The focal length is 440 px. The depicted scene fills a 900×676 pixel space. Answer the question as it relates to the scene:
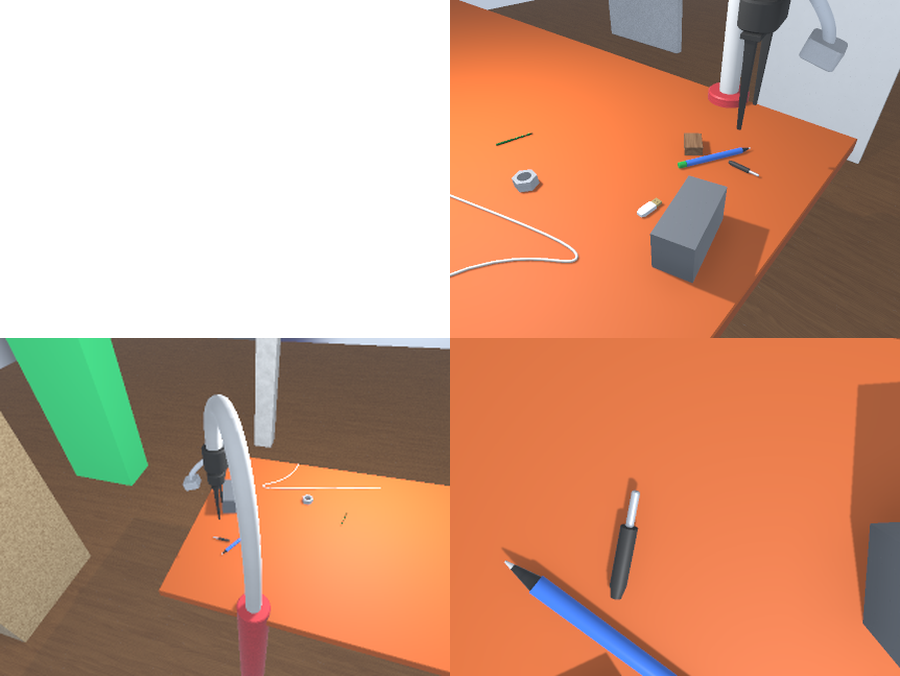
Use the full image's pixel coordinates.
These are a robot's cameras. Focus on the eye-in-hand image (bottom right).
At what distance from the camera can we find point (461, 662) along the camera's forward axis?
234mm

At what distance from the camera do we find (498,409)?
0.202 m

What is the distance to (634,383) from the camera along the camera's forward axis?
0.655 ft

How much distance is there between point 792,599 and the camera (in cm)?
22.4

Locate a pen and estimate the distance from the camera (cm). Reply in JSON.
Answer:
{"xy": [615, 643], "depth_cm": 21.9}

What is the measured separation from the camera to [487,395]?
0.660 ft

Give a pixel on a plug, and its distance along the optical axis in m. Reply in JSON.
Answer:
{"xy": [624, 550], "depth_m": 0.209}

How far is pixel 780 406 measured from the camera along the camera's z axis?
0.202m

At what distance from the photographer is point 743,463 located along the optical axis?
0.682ft

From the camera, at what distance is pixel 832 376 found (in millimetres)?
199
